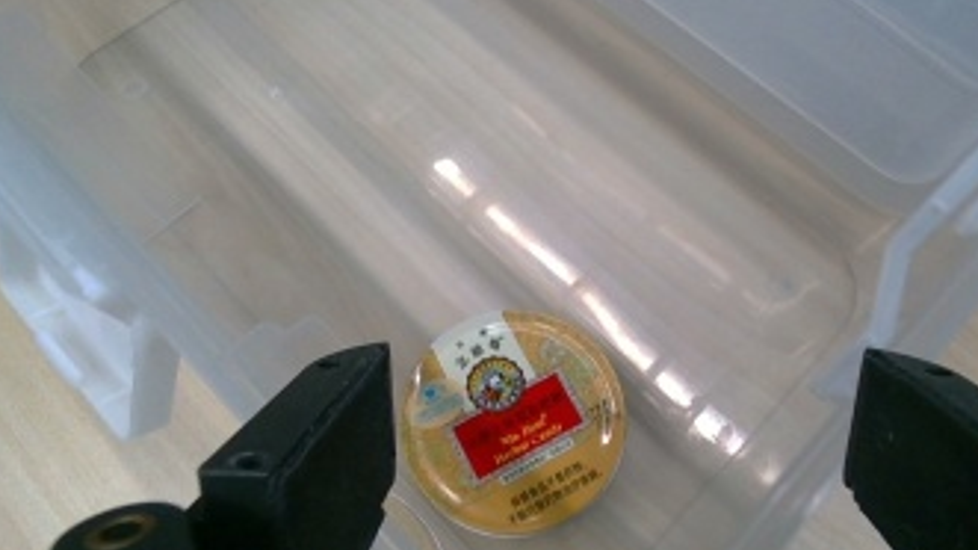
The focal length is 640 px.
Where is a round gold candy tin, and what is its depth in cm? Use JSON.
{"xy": [512, 415], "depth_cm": 19.7}
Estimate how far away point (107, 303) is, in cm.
13.3
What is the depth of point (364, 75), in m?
0.273
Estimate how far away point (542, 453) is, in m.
0.193
